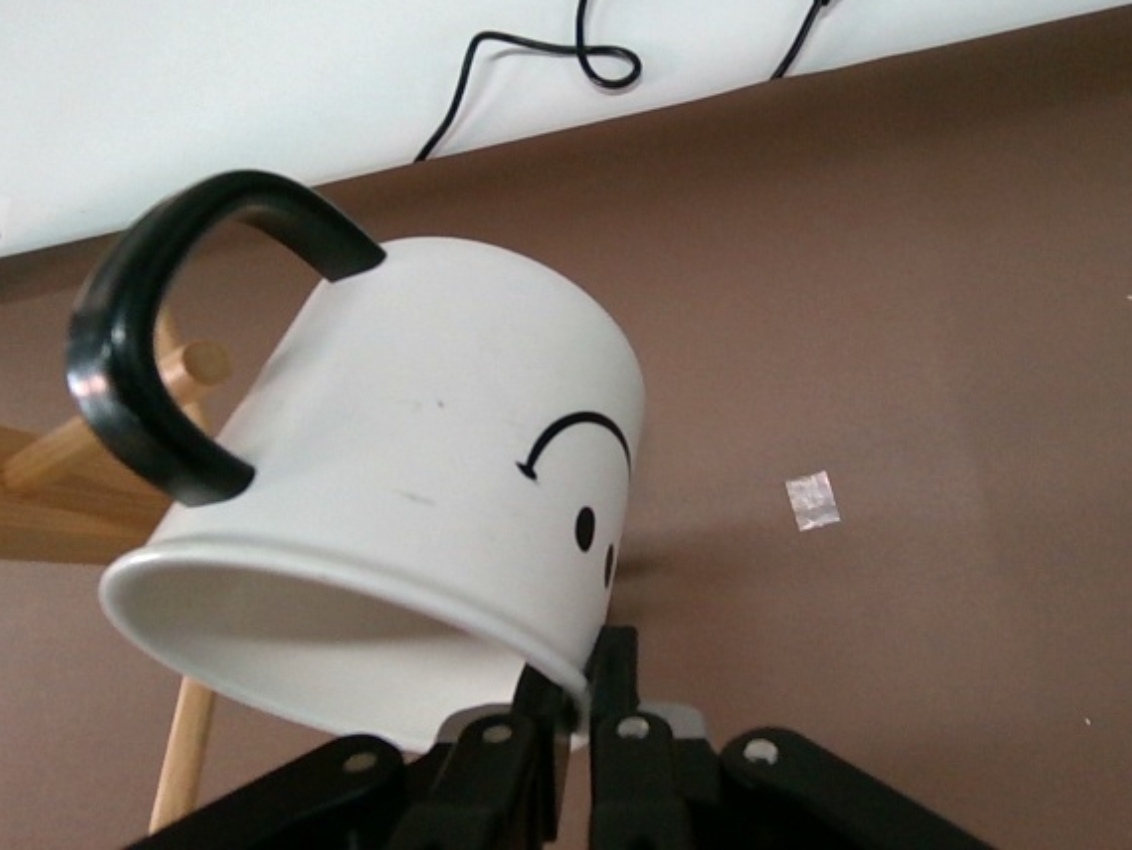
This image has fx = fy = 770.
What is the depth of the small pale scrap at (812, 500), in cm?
43.8
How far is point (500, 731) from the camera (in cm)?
11.7
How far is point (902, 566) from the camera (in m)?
0.42
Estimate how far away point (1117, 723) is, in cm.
38.4
